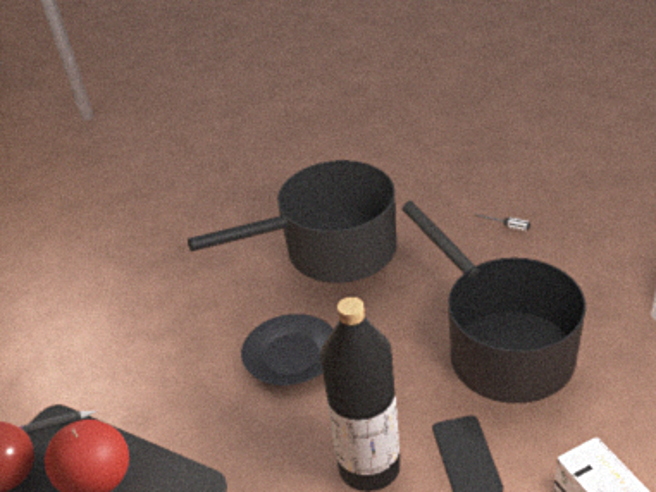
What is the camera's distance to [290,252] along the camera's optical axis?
5.155ft

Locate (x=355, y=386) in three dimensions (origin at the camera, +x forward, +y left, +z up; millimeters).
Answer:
(1068, -33, -168)

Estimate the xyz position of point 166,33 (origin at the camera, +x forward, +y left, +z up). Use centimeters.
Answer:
(231.0, 39.4, 51.8)

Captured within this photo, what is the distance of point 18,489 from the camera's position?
0.966 metres

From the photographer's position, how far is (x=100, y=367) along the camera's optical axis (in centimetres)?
144.5

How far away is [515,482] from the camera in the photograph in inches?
46.93

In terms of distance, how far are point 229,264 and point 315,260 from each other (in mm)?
177

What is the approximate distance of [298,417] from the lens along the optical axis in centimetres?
132.3

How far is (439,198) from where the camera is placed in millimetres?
1695

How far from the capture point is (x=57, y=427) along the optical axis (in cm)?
102.8

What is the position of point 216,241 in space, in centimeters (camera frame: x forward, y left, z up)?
(145.2, 17.6, 0.5)

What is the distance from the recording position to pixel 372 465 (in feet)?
3.837

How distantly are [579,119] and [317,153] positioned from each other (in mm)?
542

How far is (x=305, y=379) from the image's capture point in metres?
1.358
